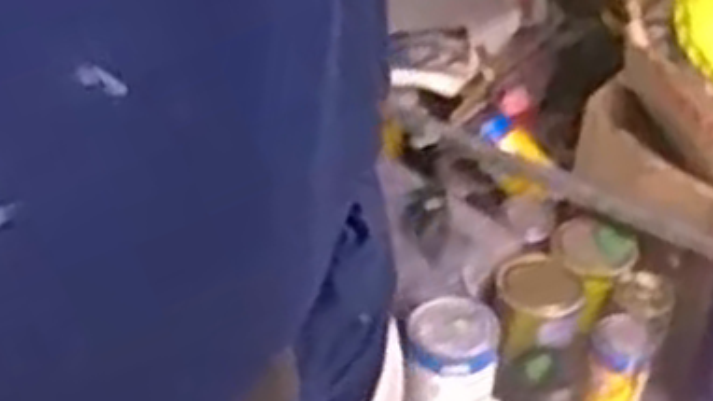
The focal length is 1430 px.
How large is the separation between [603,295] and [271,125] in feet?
4.58

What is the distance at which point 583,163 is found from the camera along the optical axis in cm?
181.7

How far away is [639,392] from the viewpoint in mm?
1660

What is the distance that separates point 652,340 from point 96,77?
4.731 ft

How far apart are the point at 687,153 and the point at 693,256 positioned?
166mm

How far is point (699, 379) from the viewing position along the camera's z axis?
164.1cm

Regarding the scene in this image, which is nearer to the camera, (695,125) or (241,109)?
(241,109)

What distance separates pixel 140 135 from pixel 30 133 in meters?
0.03

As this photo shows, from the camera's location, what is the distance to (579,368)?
1665mm

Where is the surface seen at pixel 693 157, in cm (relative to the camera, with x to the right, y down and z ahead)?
(39.1, -5.1, 163.3)

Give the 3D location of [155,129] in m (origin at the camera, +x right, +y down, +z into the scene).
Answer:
(-0.045, -0.016, 0.337)

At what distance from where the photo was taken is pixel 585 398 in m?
1.66

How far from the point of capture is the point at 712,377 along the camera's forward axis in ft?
5.28

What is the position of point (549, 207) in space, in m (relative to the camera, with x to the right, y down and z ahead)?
(0.245, 0.009, 1.804)

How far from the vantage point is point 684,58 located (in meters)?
1.60

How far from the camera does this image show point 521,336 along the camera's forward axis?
1.65 metres

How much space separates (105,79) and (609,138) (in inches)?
58.84

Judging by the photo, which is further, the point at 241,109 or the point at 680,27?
the point at 680,27

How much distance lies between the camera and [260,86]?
1.140 ft

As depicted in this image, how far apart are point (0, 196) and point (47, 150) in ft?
0.05
